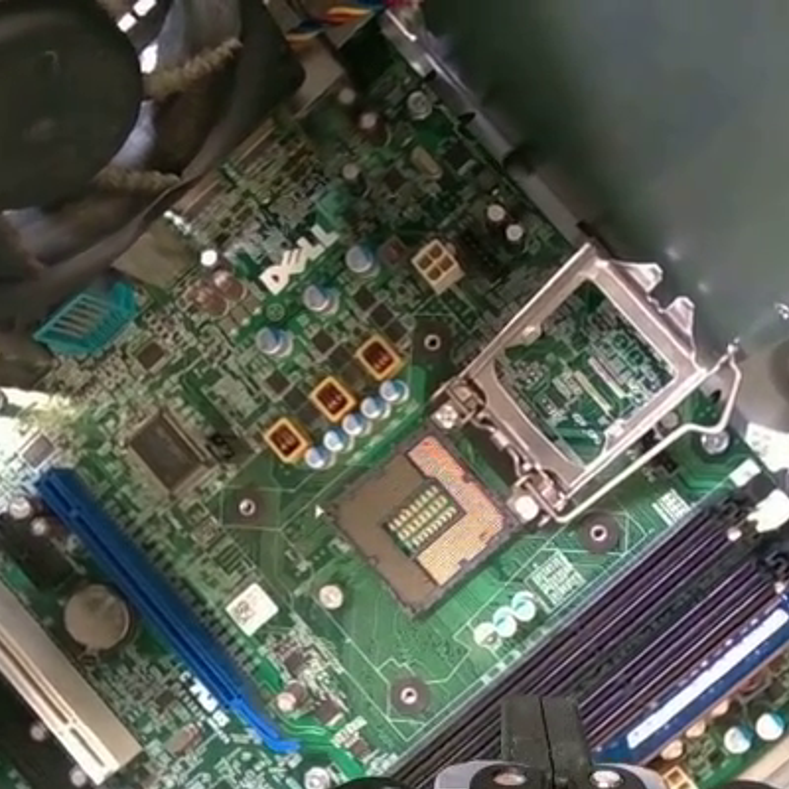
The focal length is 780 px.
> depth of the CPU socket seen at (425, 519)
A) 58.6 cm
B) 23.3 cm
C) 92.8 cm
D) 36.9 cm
B) 23.3 cm
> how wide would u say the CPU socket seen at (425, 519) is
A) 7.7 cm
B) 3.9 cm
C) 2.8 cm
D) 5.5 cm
B) 3.9 cm
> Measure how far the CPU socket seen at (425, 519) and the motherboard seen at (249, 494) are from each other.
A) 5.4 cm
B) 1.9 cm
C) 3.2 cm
A) 5.4 cm
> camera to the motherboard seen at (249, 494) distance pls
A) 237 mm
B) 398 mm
A) 237 mm
